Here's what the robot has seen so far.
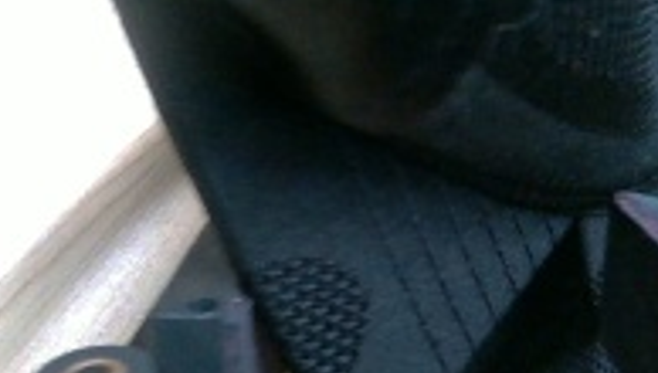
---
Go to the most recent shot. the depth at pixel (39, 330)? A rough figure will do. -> 15 centimetres.
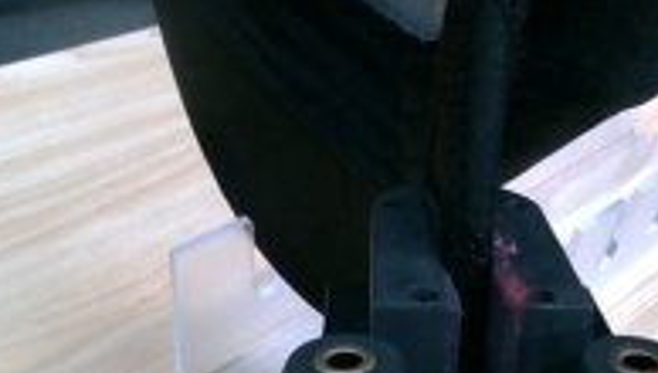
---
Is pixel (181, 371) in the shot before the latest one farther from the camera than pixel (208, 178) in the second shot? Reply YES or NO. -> NO.
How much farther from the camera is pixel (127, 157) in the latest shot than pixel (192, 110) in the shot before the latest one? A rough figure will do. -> 24 centimetres.
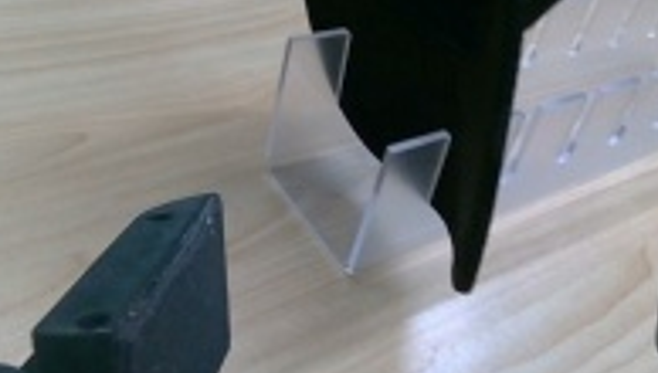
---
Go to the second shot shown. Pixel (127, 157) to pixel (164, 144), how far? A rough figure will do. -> 2 centimetres.
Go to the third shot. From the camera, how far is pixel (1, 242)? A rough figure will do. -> 27 centimetres.
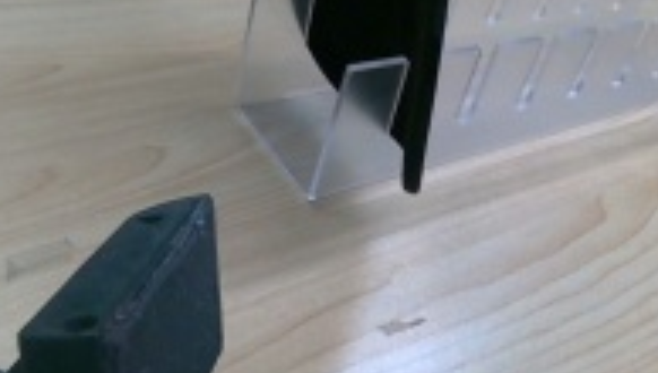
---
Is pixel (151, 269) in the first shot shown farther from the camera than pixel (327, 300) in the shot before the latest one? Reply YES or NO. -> NO.
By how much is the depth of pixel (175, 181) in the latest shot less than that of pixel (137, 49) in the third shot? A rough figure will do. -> 7 centimetres.
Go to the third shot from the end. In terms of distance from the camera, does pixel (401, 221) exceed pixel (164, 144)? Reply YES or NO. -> NO.
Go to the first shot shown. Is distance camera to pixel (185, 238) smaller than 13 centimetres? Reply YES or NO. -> NO.
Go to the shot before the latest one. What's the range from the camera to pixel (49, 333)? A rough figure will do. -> 7 centimetres.
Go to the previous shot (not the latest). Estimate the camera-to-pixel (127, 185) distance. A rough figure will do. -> 30 centimetres.
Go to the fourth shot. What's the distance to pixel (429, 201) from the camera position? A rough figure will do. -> 32 centimetres.
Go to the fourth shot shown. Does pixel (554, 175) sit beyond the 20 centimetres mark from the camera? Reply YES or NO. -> YES.
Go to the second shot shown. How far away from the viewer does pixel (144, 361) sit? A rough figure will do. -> 26 centimetres.
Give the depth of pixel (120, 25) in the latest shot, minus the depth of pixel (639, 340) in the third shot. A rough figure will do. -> 6 centimetres.
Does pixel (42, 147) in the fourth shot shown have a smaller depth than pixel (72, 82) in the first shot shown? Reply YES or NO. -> NO.
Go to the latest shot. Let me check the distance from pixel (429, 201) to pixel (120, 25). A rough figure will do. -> 17 centimetres.
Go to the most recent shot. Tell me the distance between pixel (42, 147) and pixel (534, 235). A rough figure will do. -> 21 centimetres.
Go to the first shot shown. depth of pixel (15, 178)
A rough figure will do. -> 17 centimetres.
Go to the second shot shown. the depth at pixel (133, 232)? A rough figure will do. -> 31 centimetres.
